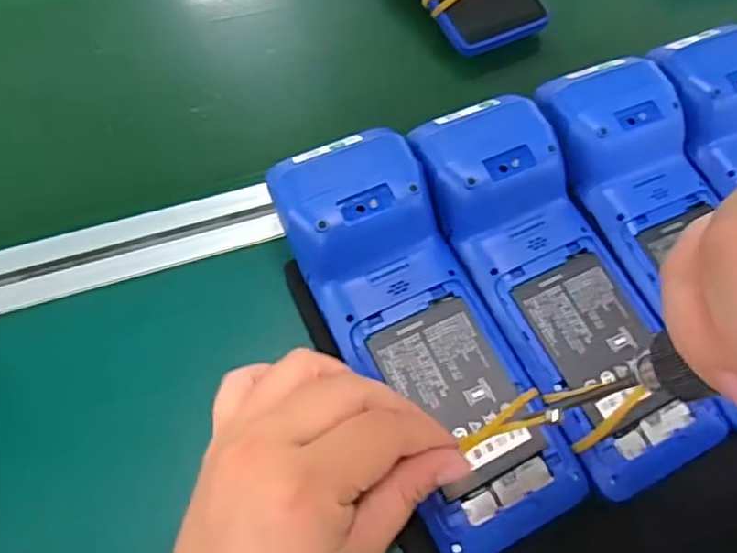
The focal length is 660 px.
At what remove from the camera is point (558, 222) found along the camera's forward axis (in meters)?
0.38

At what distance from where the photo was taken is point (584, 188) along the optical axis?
15.29 inches

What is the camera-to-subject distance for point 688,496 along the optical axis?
0.31 metres

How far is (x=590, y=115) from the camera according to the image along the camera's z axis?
1.234ft

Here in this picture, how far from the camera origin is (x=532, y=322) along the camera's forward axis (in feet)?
1.16

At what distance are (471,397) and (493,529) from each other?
2.41 inches

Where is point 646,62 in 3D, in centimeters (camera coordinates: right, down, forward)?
(17.6, -13.5, 39.9)

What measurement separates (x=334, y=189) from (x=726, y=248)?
233 millimetres

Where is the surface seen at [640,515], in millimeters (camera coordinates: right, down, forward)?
(132, 115, 318)

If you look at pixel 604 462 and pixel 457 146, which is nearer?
pixel 604 462

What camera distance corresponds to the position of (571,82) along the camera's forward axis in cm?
39.1

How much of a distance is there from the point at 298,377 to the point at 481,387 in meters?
0.10

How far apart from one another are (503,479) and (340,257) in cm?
13.7

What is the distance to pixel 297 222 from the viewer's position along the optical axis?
0.35m

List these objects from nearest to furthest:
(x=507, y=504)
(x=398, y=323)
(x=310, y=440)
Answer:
(x=310, y=440) < (x=507, y=504) < (x=398, y=323)

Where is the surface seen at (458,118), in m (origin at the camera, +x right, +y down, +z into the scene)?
(0.053, -0.092, 0.378)

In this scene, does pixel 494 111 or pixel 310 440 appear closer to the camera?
pixel 310 440

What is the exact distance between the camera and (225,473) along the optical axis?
0.830ft

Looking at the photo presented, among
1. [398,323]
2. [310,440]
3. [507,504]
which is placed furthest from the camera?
[398,323]

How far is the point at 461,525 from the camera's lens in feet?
1.02

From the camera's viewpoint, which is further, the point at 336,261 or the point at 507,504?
the point at 336,261

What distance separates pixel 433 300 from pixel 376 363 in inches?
1.84

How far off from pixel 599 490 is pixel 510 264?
124 mm
